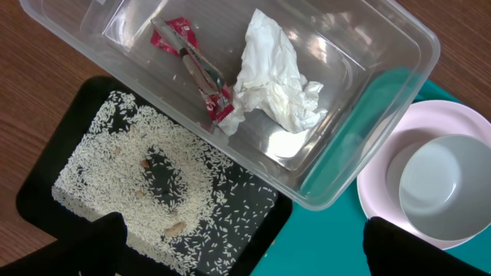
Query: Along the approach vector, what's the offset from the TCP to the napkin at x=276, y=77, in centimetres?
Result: 19.2cm in the pointing direction.
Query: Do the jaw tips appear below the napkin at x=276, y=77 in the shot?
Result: Yes.
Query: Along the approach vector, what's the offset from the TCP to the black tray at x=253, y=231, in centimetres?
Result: 16.6cm in the pointing direction.
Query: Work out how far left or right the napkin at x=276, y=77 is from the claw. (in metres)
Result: Estimate: 0.032m to the right.
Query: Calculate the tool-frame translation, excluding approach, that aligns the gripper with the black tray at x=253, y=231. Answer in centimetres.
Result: The gripper should go 1.0cm to the right and 17.7cm down.
